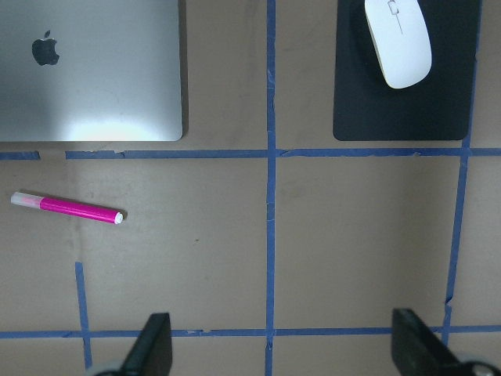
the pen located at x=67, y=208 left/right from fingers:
24 cm to the left
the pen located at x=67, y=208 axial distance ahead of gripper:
28 cm
